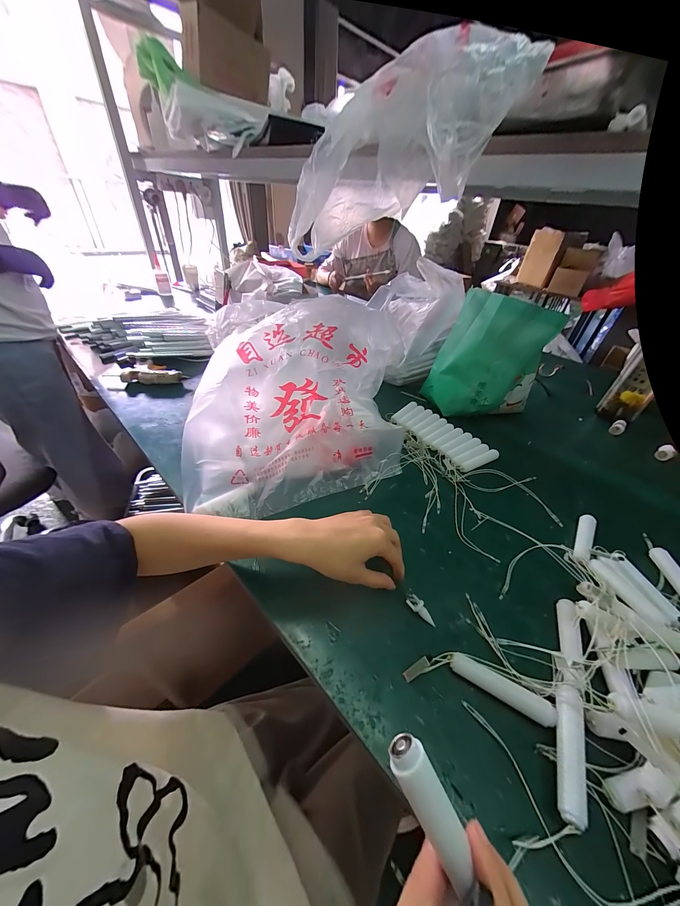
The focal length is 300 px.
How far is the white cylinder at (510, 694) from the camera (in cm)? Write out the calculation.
Endpoints: (450, 657), (557, 722)
Actual size: about 11.6 cm
Size in pixels = sqrt((557 - 450)^2 + (722 - 657)^2) = 125 px
Depth = focal length * actual size / size in pixels = 300 * 11.6 / 125 = 27.8 cm
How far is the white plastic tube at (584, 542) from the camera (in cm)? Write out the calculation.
Endpoints: (589, 514), (580, 562)
Actual size: about 6.8 cm
Size in pixels = sqrt((589 - 580)^2 + (562 - 514)^2) = 49 px
Depth = focal length * actual size / size in pixels = 300 * 6.8 / 49 = 41.6 cm
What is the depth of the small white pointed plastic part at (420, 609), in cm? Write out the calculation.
Endpoints: (405, 597), (435, 624)
Actual size: about 4.5 cm
Size in pixels = sqrt((435 - 405)^2 + (624 - 597)^2) = 40 px
Depth = focal length * actual size / size in pixels = 300 * 4.5 / 40 = 33.8 cm
